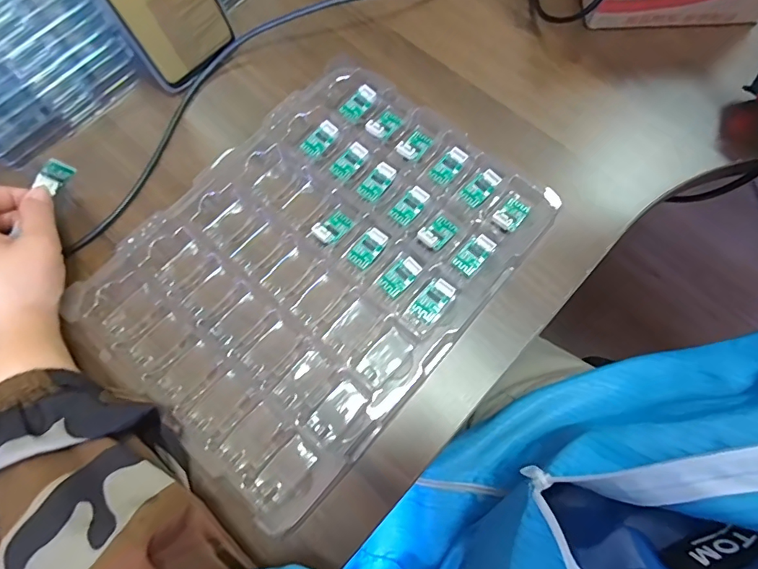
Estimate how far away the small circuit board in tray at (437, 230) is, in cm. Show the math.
Opposite edges: (423, 245), (450, 220)
Real span: about 2.6 cm
Span in the image = sqrt((450 - 423)^2 + (245 - 220)^2) = 37 px
Focal length: about 460 px
Depth = focal length * real span / span in the image = 460 * 2.6 / 37 = 32.3 cm
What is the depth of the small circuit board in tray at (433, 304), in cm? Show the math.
Opposite edges: (442, 278), (411, 318)
Real span: about 3.4 cm
Span in the image = sqrt((442 - 411)^2 + (318 - 278)^2) = 51 px
Depth = focal length * real span / span in the image = 460 * 3.4 / 51 = 30.7 cm
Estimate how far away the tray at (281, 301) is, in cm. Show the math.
Opposite edges: (462, 133), (183, 441)
Real span: about 28.3 cm
Span in the image = sqrt((462 - 183)^2 + (441 - 133)^2) = 416 px
Depth = focal length * real span / span in the image = 460 * 28.3 / 416 = 31.3 cm
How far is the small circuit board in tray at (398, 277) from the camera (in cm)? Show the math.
Opposite edges: (384, 292), (415, 260)
Real span: about 3.0 cm
Span in the image = sqrt((415 - 384)^2 + (292 - 260)^2) = 45 px
Depth = focal length * real span / span in the image = 460 * 3.0 / 45 = 30.7 cm
